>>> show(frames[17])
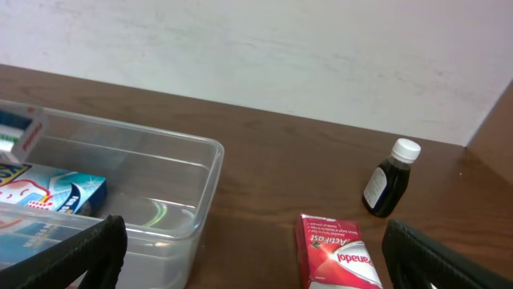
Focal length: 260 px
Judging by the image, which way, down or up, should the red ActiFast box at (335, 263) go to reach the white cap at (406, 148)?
up
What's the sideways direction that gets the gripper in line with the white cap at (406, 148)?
right
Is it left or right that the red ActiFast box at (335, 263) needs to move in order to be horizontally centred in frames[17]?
left
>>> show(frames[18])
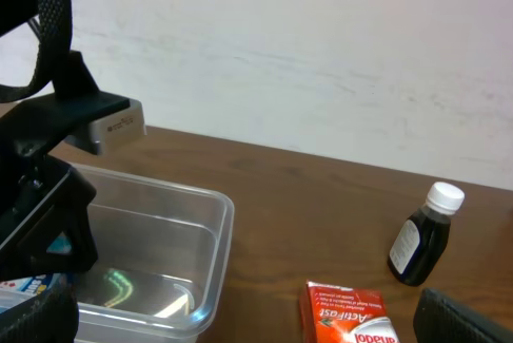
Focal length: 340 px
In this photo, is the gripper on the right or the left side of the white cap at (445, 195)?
left
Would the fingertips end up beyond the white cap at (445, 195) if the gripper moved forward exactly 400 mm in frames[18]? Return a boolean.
true
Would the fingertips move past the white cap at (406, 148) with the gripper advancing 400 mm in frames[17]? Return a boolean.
true
